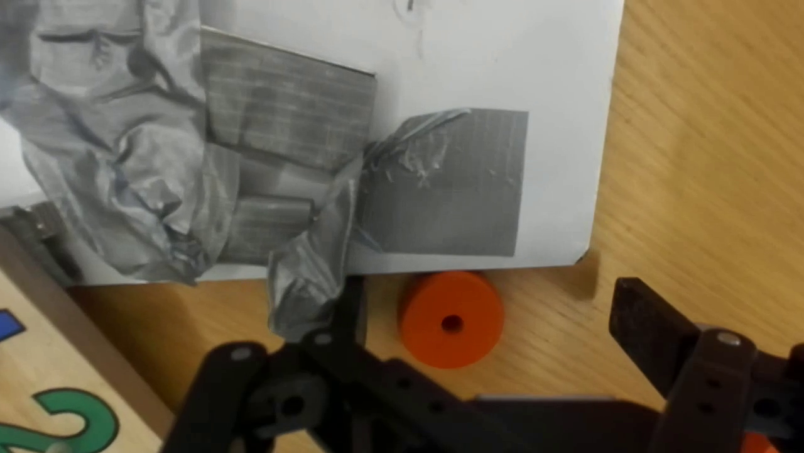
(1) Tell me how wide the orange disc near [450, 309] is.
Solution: Close to 35 mm.
